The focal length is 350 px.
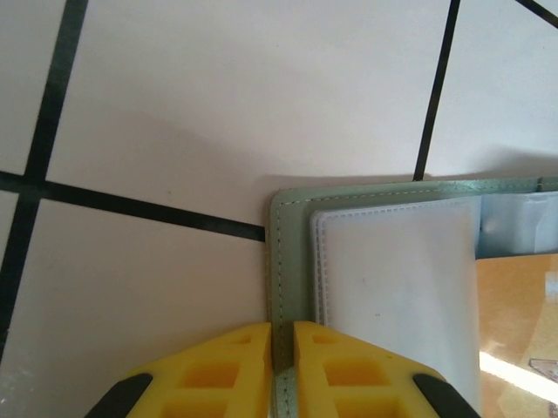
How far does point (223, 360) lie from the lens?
0.070 meters

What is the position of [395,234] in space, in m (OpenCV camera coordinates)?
(0.034, 0.007, 0.100)

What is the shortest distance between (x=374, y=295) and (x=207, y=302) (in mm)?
46

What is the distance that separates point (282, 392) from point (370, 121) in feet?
0.263

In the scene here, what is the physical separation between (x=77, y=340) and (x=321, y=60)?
9.2cm

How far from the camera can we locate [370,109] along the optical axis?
3.97 inches

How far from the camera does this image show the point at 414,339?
10.3 cm

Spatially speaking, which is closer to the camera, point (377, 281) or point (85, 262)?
point (85, 262)

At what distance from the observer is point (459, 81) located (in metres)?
0.113

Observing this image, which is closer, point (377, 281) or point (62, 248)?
point (62, 248)

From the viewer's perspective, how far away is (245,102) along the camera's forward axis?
0.286 feet

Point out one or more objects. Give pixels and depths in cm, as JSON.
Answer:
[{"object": "green card holder", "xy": [292, 262], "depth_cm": 9.1}, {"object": "orange credit card", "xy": [516, 308], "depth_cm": 11.1}]

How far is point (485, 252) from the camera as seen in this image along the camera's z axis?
0.370 ft

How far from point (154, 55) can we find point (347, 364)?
0.080 metres

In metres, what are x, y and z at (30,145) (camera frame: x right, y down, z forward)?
(-0.051, -0.014, 0.071)

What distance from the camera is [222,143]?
0.281 ft

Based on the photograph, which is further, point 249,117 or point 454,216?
point 454,216

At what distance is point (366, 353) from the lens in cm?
7.1
